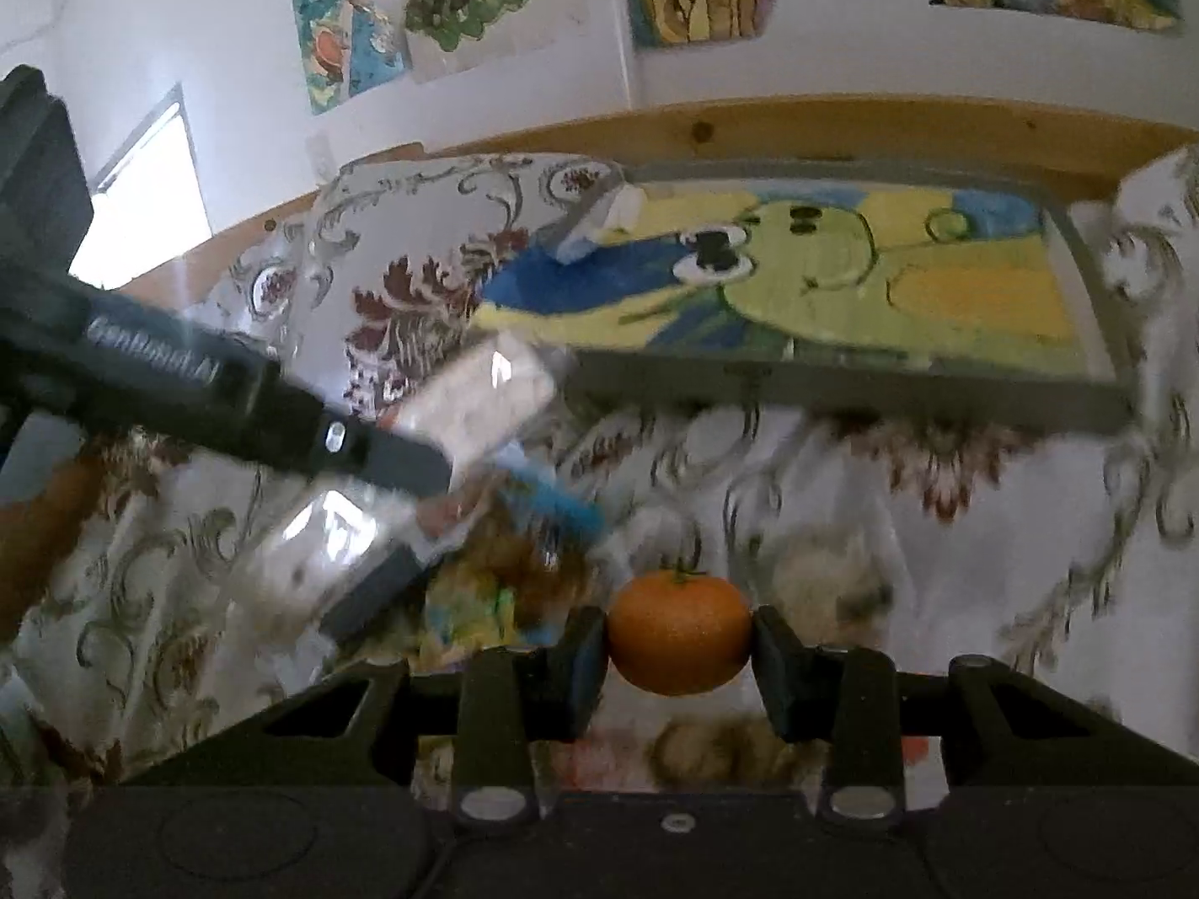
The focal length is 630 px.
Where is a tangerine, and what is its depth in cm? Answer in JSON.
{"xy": [679, 632], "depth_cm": 13.3}
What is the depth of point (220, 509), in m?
0.350
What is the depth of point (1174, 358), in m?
0.242
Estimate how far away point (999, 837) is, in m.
0.047
